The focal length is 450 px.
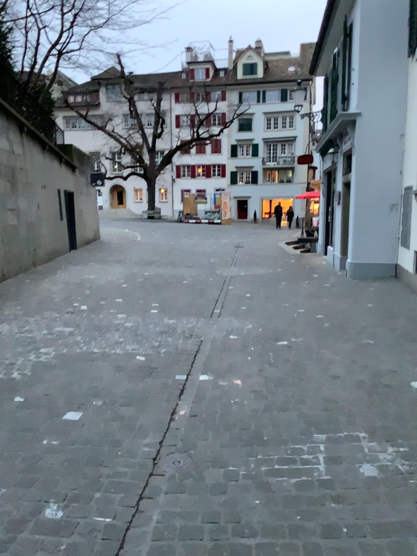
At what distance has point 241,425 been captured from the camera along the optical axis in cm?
281

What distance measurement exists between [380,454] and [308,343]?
199cm

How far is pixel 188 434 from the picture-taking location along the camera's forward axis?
8.98 feet

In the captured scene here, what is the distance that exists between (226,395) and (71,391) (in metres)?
1.14

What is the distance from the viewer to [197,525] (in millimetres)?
1935

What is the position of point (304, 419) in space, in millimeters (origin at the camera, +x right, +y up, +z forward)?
(600, -916, 2824)

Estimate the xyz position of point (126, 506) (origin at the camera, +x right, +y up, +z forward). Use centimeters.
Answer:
(-37, -107, 208)

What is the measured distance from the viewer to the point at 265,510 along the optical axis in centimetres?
201

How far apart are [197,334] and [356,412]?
2220 millimetres

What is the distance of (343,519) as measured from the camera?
6.31 feet

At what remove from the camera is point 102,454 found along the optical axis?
8.25 feet

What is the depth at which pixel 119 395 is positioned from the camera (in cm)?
331

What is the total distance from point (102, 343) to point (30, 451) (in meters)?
1.99

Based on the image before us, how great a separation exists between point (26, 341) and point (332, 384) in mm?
2996

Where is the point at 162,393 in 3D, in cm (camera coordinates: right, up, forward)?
(-33, -90, 336)

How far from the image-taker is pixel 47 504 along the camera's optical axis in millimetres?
2082

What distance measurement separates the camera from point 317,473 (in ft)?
7.37
